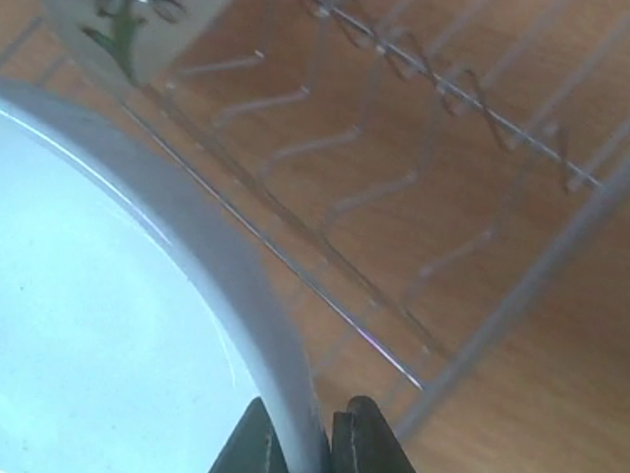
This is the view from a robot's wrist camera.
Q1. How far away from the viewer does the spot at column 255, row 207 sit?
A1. Approximately 13.4 inches

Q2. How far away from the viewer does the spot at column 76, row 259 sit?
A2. Approximately 4.4 inches

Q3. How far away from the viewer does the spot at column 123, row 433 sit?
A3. Approximately 4.9 inches

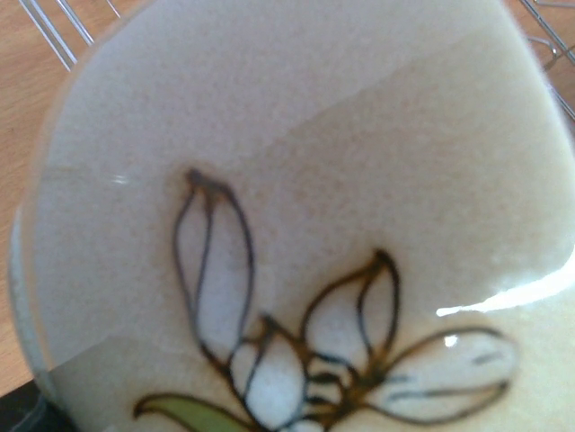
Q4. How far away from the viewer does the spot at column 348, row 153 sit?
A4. Approximately 11.2 inches

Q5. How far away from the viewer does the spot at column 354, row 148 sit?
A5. Approximately 11.2 inches

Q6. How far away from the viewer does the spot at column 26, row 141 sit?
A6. Approximately 11.0 inches

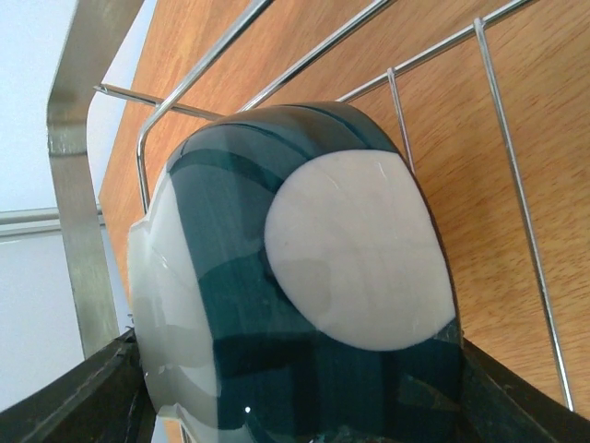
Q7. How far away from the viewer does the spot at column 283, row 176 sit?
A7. Approximately 2.8 inches

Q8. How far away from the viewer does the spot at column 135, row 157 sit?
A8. Approximately 15.3 inches

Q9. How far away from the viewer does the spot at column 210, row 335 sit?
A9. Approximately 2.6 inches

